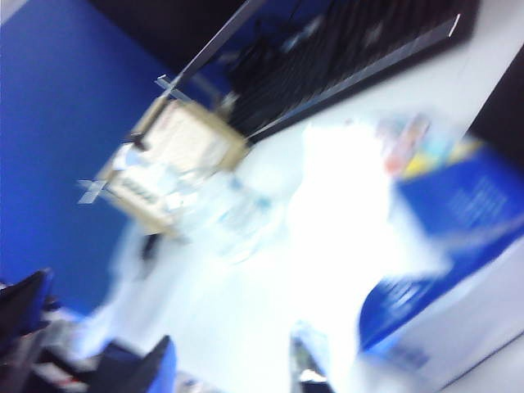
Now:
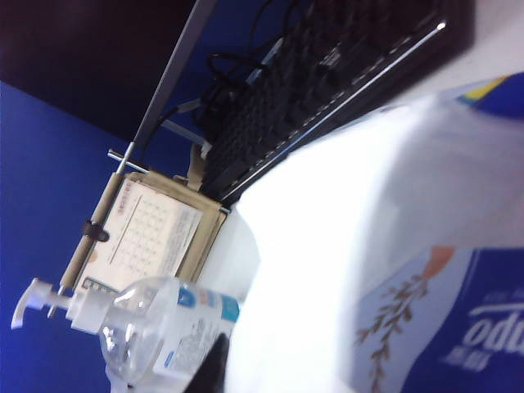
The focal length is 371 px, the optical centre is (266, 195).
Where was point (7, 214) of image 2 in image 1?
[46, 119]
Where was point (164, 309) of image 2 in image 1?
[221, 186]
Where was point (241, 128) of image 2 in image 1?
[279, 80]
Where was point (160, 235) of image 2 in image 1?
[194, 154]
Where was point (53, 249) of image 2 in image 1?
[81, 158]
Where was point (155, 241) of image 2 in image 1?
[189, 158]
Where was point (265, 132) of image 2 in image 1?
[306, 81]
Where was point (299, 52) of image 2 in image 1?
[344, 26]
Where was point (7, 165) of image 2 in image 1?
[52, 76]
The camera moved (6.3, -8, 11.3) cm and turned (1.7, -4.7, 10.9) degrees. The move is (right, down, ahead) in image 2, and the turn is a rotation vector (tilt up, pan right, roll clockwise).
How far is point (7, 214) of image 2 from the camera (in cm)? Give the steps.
In image 1: (46, 119)
Lens distortion: small
Without the rotation = (46, 119) rotated by (-1.7, 4.7, -10.9) degrees = (77, 171)
Shift in x = 77 − 7 = 70 px
Pixels from centre = 77 − 266 = -189 px
Depth = (focal length × move right − pixels from centre × move ahead) / shift = (371 × 6.3 − (-189) × 11.3) / 70 = (2337.3 − (-2135.7)) / 70 = 4473 / 70 = 63.9 cm
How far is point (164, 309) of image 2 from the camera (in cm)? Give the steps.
In image 1: (221, 186)
Lens distortion: small
Without the rotation = (221, 186) rotated by (-1.7, 4.7, -10.9) degrees = (252, 203)
Shift in y = 203 − 309 = -106 px
Pixels from centre = 203 − 195 = 8 px
Depth = (focal length × move down − pixels from centre × move ahead) / shift = (371 × (-8) − 8 × 11.3) / (-106) = (-2968 − 90.4) / (-106) = -3058.4 / (-106) = 28.9 cm
